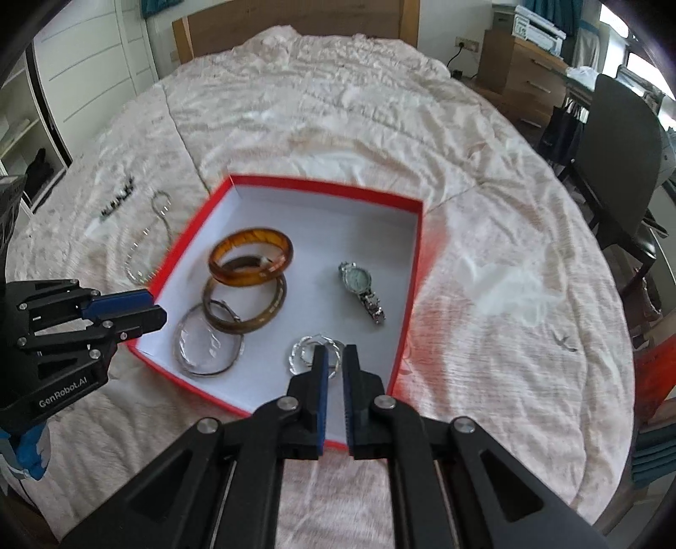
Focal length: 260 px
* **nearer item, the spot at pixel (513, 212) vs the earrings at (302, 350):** the earrings at (302, 350)
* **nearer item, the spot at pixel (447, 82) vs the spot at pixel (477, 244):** the spot at pixel (477, 244)
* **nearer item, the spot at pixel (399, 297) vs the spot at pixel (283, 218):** the spot at pixel (399, 297)
